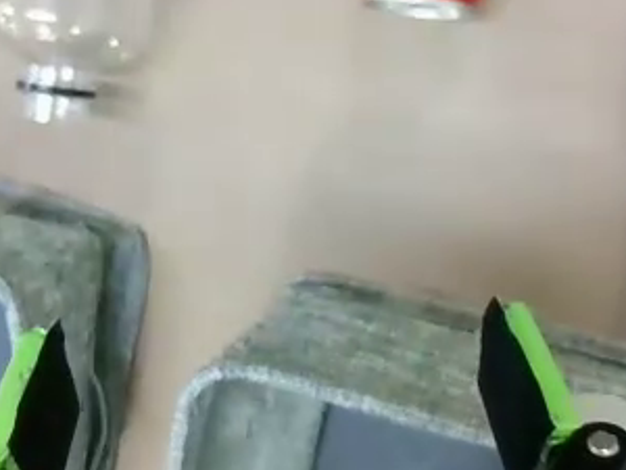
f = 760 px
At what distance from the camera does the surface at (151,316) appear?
0.407 m
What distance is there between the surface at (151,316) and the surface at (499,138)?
0.204 m
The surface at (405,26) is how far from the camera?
0.348 m
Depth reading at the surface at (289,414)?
0.360 m
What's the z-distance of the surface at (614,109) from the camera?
0.328 m
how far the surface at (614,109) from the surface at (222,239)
0.203 m
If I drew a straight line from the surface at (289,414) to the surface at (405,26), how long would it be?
0.192 m
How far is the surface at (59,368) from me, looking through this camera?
0.132 m
